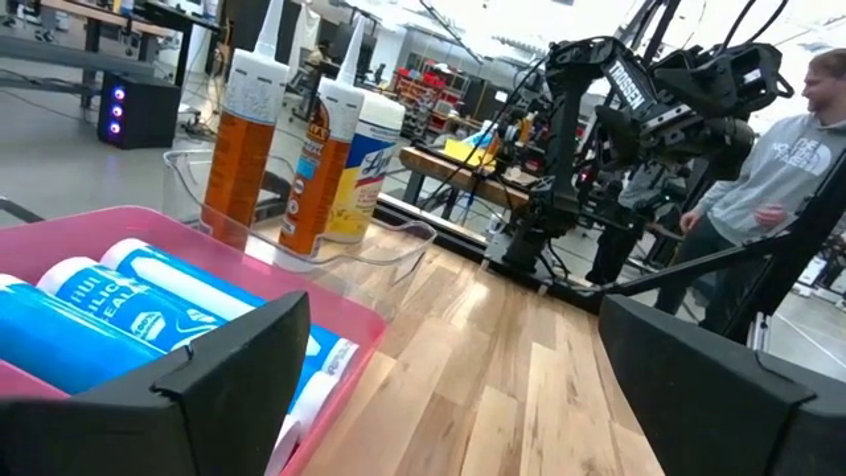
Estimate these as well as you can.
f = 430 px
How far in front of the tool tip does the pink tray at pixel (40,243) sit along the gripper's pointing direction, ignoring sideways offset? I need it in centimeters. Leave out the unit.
18.7
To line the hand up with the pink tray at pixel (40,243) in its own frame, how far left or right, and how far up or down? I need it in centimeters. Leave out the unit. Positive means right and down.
(-28.8, 5.0)
